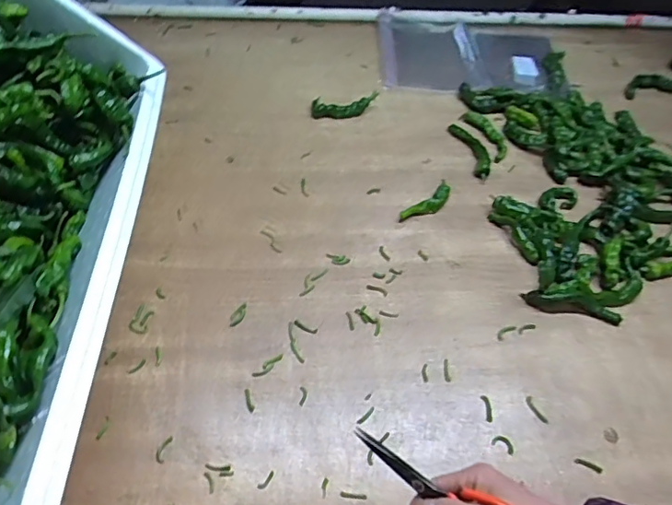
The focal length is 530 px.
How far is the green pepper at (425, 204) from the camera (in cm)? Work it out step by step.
Edges: (399, 221), (448, 184)
Actual size ≈ 9.6 cm
Size in pixels = √((448 − 399)² + (221 − 184)²) = 61 px
Distance from the camera = focal length × actual size ÷ size in pixels = 530 × 9.6 ÷ 61 = 83.4 cm
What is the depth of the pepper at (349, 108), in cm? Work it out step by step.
Edges: (310, 106), (374, 99)
Actual size ≈ 11.9 cm
Size in pixels = √((374 − 310)² + (106 − 99)²) = 64 px
Distance from the camera = focal length × actual size ÷ size in pixels = 530 × 11.9 ÷ 64 = 98.5 cm
